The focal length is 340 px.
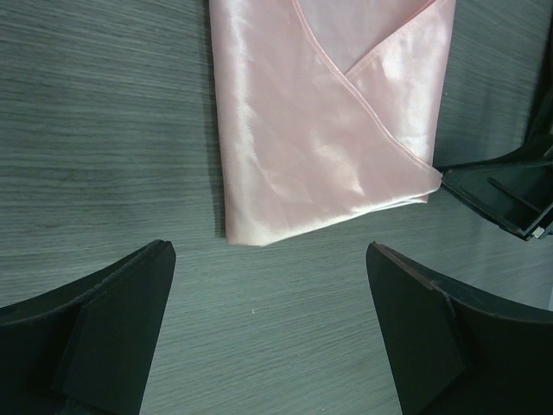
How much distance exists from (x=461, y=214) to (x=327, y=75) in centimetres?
25.4

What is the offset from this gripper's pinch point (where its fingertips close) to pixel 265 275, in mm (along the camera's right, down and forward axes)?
(-6, 33, 112)

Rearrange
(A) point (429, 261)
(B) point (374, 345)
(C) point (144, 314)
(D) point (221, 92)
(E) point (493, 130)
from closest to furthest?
1. (C) point (144, 314)
2. (D) point (221, 92)
3. (B) point (374, 345)
4. (A) point (429, 261)
5. (E) point (493, 130)

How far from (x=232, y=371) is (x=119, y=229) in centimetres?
14.0

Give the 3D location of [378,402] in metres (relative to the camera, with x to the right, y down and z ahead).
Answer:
(0.111, 0.213, 0.370)

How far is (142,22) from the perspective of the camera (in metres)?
0.187

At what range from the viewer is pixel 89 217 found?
189 millimetres

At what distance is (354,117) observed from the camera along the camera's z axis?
28.2cm

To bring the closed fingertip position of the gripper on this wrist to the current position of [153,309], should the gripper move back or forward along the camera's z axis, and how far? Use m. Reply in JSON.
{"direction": "back", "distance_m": 0.025}

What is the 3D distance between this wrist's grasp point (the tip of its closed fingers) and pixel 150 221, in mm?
95

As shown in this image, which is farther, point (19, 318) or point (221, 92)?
point (221, 92)

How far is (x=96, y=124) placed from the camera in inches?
7.22

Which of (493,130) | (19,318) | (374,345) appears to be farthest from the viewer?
(493,130)

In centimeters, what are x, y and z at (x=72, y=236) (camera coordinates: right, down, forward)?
(-11.4, 1.5, 18.6)

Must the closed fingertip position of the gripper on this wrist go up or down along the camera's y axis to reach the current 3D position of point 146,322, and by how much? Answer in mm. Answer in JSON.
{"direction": "down", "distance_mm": 21}

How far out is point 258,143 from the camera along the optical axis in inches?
9.38

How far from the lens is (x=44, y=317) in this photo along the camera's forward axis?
2.67 inches

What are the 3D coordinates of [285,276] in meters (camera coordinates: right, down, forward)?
(0.007, 0.054, 0.272)

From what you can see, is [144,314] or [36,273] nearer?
[144,314]

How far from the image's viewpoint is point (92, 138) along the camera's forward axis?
18.3 cm

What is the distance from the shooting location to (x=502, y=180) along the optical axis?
0.970 ft

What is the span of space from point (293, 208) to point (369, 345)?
0.182 meters

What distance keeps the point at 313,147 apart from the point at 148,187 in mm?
126

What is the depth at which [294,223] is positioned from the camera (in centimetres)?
26.2

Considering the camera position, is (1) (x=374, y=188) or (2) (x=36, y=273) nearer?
(2) (x=36, y=273)

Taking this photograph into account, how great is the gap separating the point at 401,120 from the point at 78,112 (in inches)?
10.22

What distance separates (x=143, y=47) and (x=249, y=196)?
11.2cm
